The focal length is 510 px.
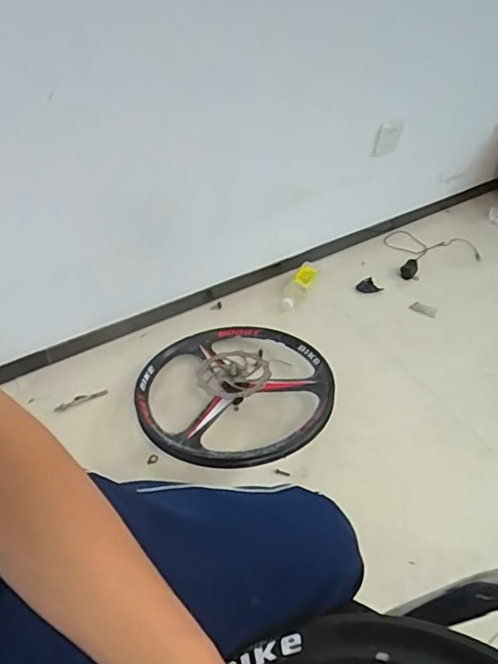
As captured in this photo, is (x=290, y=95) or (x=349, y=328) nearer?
(x=290, y=95)

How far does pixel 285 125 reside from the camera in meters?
0.877

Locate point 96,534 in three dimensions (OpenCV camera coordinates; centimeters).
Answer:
(-8.7, 11.5, 29.3)

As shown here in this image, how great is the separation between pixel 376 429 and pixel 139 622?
3.129ft

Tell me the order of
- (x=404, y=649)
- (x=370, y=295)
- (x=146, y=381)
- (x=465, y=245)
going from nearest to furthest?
1. (x=404, y=649)
2. (x=146, y=381)
3. (x=370, y=295)
4. (x=465, y=245)

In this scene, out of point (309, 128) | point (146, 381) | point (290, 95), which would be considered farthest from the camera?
point (146, 381)

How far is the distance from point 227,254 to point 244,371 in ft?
1.123

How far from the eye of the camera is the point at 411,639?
391 millimetres

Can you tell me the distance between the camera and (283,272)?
1.457 metres

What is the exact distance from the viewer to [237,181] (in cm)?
107.1

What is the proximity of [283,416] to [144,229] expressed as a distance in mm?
581

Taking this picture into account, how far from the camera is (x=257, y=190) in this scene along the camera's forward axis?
1083 millimetres

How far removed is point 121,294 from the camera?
1.439m

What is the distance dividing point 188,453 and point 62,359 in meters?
0.410

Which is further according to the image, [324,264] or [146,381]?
[324,264]

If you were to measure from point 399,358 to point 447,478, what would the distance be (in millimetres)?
310

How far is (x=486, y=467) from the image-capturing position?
3.669 ft

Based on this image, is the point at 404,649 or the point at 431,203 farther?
the point at 431,203

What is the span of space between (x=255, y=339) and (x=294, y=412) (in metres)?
0.203

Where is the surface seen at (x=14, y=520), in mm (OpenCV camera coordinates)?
(-131, 105, 287)

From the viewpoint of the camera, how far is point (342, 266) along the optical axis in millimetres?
1548

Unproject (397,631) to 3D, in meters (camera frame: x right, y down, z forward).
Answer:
(0.115, 0.232, 0.397)

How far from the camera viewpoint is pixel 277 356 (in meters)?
1.229
